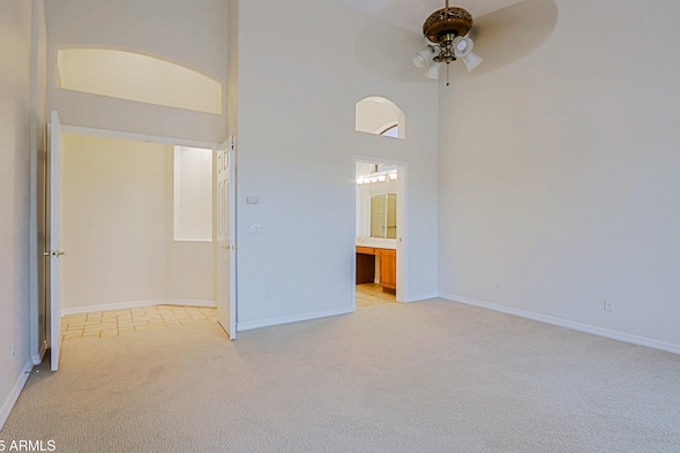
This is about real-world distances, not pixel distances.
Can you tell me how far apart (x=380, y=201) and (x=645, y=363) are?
461cm

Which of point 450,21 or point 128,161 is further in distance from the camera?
point 128,161

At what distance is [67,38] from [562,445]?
511 cm

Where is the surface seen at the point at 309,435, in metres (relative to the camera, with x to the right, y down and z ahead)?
(-0.17, 1.19, 1.99)

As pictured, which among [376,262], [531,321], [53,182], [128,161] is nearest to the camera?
[53,182]

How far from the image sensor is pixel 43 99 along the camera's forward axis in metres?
3.17

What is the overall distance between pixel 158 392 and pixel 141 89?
4227mm

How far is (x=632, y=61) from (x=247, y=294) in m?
4.73

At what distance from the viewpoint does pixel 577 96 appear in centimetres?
388

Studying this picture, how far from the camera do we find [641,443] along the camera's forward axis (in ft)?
6.27

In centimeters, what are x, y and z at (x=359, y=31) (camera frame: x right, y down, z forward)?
(27, -264, 463)

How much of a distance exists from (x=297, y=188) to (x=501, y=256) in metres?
2.89

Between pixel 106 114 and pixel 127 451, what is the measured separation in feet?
10.3

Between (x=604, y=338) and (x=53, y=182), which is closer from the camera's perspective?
(x=53, y=182)

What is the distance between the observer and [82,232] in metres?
4.80

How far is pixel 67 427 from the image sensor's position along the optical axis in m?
2.06

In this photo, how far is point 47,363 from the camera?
2942 millimetres

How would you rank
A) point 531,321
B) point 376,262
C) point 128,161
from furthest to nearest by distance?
point 376,262, point 128,161, point 531,321

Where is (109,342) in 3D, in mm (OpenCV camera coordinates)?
(-2336, 1179, 3535)

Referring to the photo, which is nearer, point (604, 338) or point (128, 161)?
point (604, 338)

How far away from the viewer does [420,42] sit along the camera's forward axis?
5.21 metres

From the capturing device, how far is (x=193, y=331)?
12.8 ft

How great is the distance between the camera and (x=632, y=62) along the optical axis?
3.49 metres
